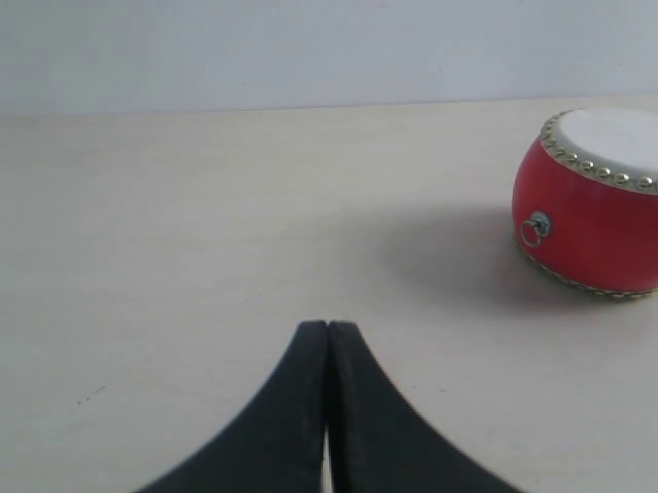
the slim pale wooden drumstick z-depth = no slim pale wooden drumstick in view
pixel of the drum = (591, 205)
